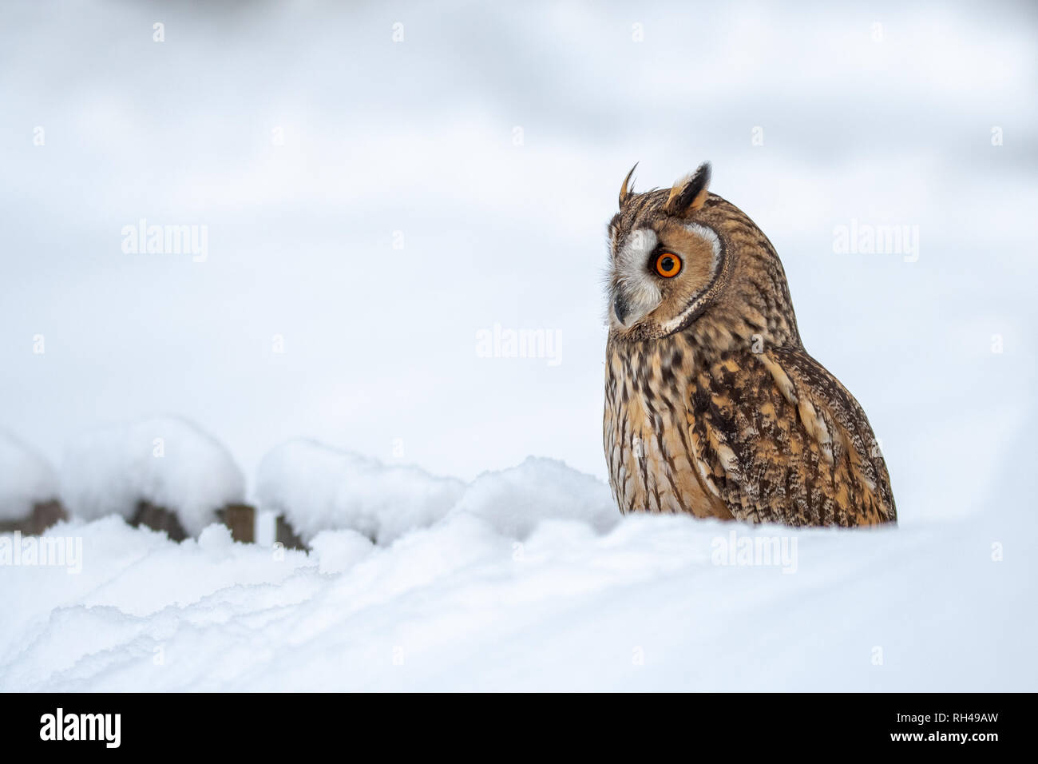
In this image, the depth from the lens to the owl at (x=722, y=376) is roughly 0.73 metres.
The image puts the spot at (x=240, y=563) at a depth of 0.73 metres.
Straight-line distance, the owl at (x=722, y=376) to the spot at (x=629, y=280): 0.10 metres.
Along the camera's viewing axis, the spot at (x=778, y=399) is 0.72 metres out.
